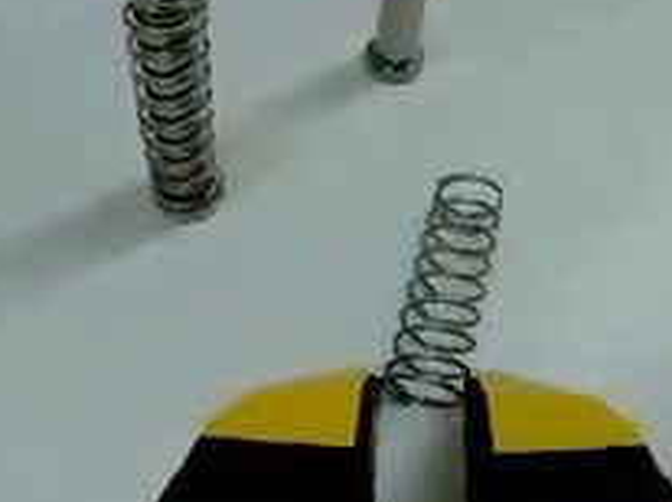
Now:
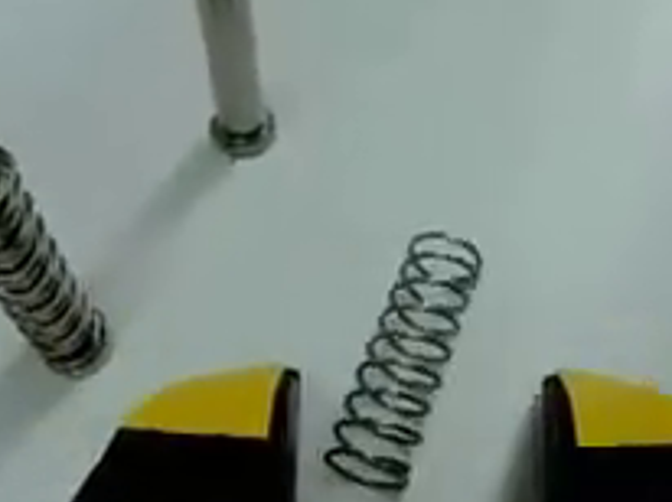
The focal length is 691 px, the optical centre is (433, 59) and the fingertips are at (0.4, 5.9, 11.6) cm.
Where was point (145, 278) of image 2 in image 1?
[272, 155]
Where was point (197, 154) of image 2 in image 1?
[346, 67]
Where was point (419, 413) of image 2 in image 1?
[463, 344]
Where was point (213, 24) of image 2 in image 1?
out of view
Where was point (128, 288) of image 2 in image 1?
[254, 159]
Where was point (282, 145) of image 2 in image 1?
[425, 81]
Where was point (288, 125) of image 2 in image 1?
[436, 66]
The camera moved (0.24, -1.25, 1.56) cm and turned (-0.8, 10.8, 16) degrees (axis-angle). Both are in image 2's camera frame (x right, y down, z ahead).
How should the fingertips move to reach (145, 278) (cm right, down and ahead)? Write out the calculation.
Same point in image 1: (272, 155)
Lens distortion: too large to triangulate
Depth ≈ 13.4 cm
Right of the camera ≈ -6.2 cm
Down from the camera ≈ 4.7 cm
Offset = (right, down, depth) - fingertips = (-6.2, 4.7, 13.4) - (0.4, 5.9, 11.6) = (-6.6, -1.2, 1.8) cm
Would closing now pinch that exact spot? no
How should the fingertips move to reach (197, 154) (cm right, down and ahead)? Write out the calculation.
Same point in image 1: (346, 67)
Lens distortion: too large to triangulate
Depth ≈ 16.3 cm
Right of the camera ≈ -5.8 cm
Down from the camera ≈ 2.4 cm
Offset = (right, down, depth) - fingertips = (-5.8, 2.4, 16.3) - (0.4, 5.9, 11.6) = (-6.2, -3.5, 4.7) cm
Would closing now pinch that exact spot? no
